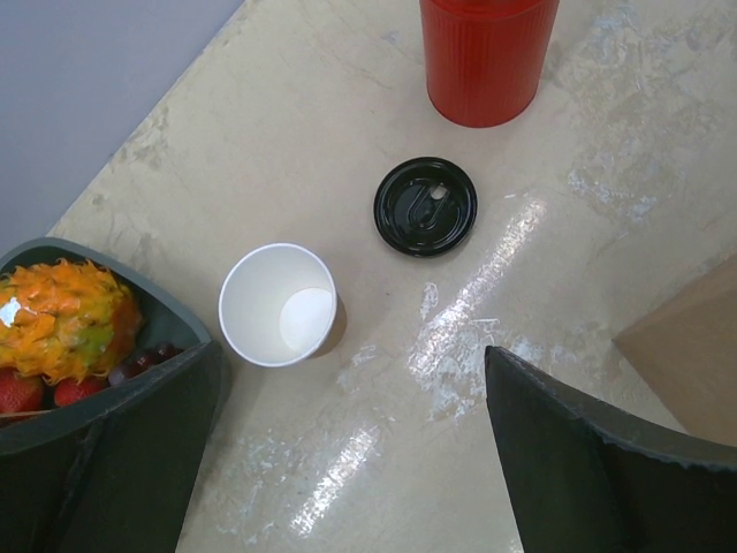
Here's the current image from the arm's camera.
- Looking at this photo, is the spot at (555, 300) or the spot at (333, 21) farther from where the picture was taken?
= spot at (333, 21)
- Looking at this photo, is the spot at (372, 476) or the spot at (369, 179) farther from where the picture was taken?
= spot at (369, 179)
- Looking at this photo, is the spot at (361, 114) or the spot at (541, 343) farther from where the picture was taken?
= spot at (361, 114)
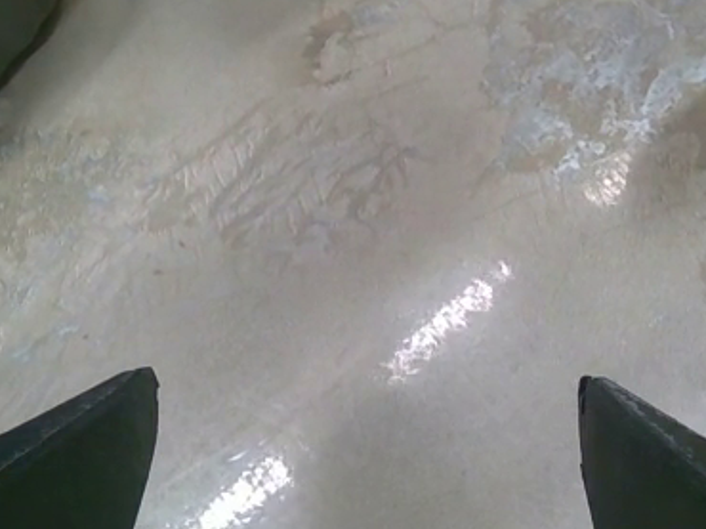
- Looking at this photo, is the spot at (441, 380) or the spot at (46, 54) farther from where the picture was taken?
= spot at (46, 54)
